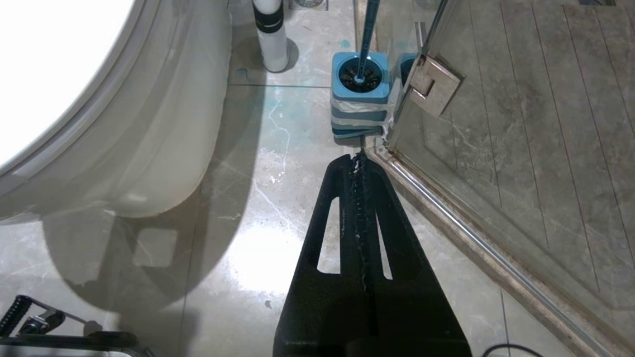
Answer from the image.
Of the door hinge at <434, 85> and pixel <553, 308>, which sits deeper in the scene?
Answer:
Pixel <553, 308>
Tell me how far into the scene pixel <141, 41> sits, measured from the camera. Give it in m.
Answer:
0.375 m
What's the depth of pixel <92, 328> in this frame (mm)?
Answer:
635 mm
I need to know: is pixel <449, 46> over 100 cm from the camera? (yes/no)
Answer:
No
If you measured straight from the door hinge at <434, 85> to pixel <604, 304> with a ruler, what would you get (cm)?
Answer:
44.0 cm
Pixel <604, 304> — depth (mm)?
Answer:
553 mm
